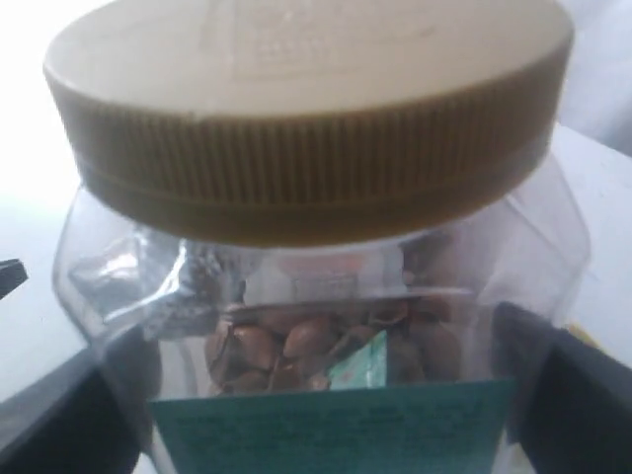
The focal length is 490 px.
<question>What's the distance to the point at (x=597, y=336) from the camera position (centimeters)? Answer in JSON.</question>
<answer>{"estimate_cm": 52.2}</answer>
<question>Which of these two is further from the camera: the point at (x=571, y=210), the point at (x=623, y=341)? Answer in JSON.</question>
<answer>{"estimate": "point at (x=571, y=210)"}</answer>
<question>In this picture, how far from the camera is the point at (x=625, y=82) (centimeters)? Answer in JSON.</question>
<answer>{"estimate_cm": 63.4}</answer>
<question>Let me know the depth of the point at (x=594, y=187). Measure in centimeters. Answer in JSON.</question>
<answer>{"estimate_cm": 63.5}</answer>
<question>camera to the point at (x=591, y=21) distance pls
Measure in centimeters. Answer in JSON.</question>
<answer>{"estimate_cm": 63.4}</answer>
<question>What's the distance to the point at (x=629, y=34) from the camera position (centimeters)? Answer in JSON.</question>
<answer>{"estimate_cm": 59.9}</answer>
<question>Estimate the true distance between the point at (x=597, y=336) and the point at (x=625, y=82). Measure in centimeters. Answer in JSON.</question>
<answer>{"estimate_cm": 33.6}</answer>
